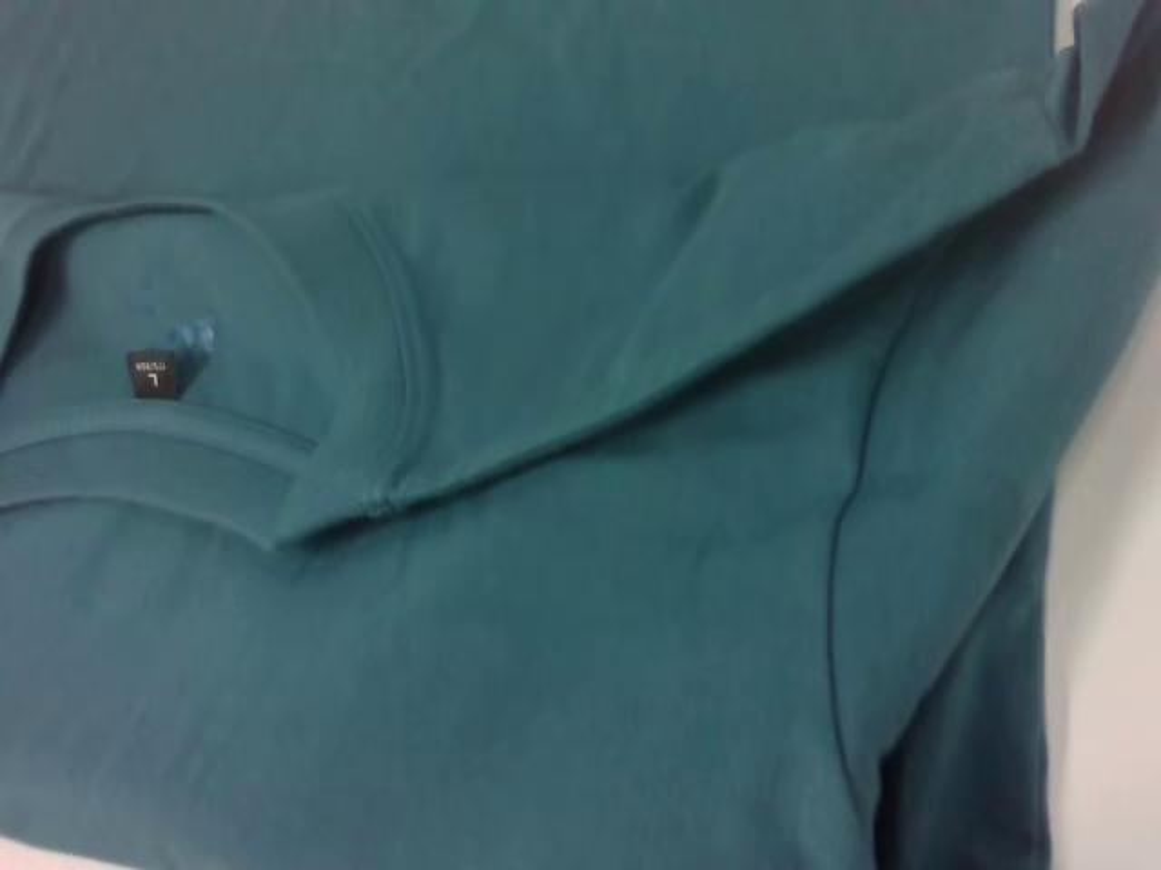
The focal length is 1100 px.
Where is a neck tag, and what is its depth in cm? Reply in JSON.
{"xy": [160, 372], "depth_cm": 32.6}
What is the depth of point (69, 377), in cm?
34.1
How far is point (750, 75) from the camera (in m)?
0.284
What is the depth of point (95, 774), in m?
0.276
